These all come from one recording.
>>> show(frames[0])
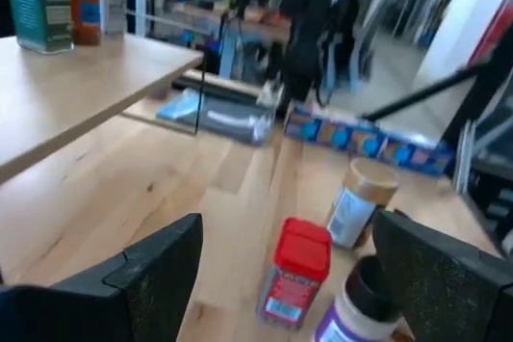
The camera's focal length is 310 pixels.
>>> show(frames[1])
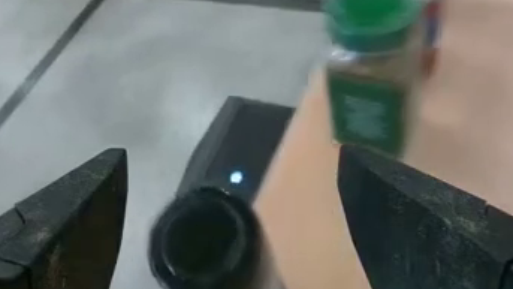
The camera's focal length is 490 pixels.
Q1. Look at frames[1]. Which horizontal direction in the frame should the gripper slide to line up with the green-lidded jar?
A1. Right

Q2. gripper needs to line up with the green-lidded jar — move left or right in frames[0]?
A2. Left

